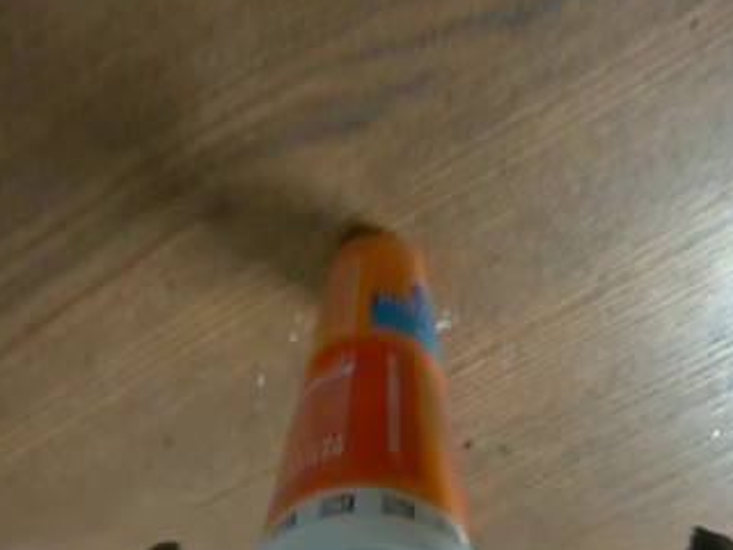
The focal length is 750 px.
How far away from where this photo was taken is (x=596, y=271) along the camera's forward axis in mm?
207

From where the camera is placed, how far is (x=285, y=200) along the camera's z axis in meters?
0.203

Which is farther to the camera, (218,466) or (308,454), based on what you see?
(218,466)

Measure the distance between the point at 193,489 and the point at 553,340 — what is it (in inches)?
4.69

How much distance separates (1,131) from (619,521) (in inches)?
8.41

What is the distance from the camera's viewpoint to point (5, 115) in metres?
0.198

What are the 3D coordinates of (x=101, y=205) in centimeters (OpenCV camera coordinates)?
(-7.1, -1.9, 20.5)

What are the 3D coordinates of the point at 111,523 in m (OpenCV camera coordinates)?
(-0.081, 0.079, 0.236)

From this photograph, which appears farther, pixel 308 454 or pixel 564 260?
pixel 564 260

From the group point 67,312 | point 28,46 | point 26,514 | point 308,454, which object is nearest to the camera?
point 308,454

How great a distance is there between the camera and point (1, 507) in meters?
0.235

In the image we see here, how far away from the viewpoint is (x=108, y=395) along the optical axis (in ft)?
0.728

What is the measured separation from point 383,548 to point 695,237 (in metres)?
0.161

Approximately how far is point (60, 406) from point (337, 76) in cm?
12.6

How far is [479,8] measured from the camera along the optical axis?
187 millimetres

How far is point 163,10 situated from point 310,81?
0.129 feet

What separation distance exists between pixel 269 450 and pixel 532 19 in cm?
14.3

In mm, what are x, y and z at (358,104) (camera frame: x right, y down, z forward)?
(-2, -44, 195)

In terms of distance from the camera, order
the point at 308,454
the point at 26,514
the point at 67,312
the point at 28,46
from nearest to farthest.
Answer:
the point at 308,454 < the point at 28,46 < the point at 67,312 < the point at 26,514

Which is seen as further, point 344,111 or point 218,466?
point 218,466

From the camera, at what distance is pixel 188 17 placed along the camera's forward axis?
0.624 feet

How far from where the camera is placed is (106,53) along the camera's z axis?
0.193 metres

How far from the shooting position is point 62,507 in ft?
0.768
